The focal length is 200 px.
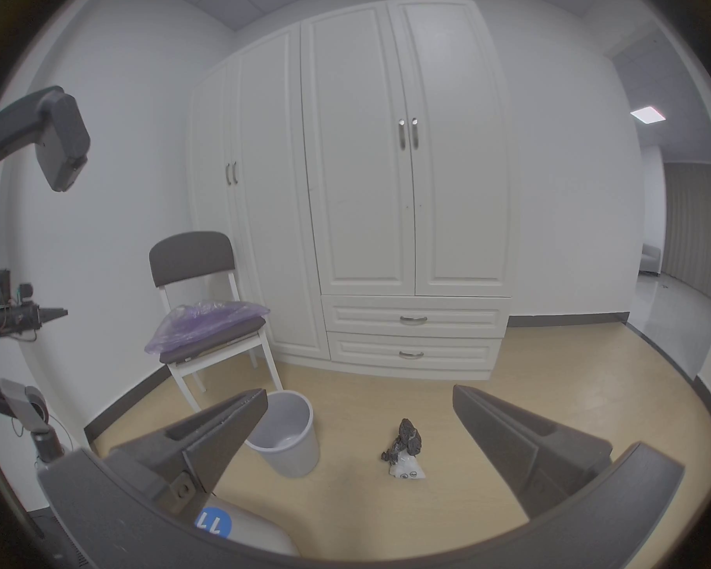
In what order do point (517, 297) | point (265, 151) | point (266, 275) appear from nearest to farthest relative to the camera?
point (265, 151), point (266, 275), point (517, 297)

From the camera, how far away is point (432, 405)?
29.58 inches

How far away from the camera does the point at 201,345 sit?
0.531 meters

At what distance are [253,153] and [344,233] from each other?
565mm

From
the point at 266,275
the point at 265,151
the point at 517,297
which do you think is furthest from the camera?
the point at 517,297

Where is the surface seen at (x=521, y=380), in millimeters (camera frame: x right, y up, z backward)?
(829, -470, -766)

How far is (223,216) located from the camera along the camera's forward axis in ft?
2.909

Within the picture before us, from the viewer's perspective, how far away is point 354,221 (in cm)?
74.5

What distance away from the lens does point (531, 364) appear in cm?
84.5

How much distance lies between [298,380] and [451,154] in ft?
3.925

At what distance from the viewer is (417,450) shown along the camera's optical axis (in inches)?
18.33

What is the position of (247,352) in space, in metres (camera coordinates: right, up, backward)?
(-0.718, -0.447, -1.199)

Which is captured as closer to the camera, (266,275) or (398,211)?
(398,211)

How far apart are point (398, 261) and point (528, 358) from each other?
982 mm

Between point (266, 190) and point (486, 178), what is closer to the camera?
point (486, 178)

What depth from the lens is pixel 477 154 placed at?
55.9cm

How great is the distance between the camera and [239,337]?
619 millimetres

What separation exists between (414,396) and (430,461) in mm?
312

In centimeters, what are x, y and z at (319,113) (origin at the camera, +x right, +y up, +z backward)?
(-13.9, 66.4, -63.7)

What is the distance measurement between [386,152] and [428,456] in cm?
106.9

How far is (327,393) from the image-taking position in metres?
0.877

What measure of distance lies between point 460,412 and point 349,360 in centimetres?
94.1

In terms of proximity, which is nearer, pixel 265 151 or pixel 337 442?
pixel 337 442
